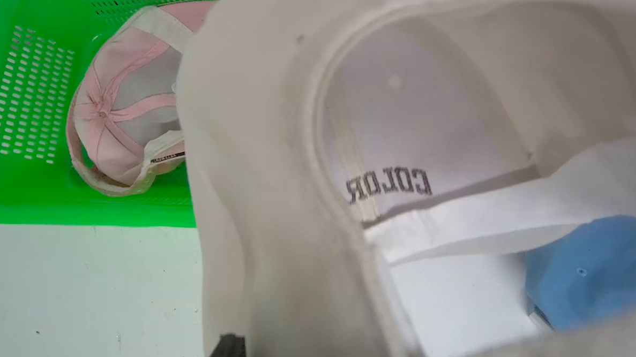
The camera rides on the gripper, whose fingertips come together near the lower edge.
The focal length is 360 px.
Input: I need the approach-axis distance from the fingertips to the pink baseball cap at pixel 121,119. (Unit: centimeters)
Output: About 31.6 cm.
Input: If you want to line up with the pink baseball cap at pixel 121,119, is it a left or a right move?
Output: Left.
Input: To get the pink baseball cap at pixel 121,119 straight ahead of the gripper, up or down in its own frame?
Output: Down.
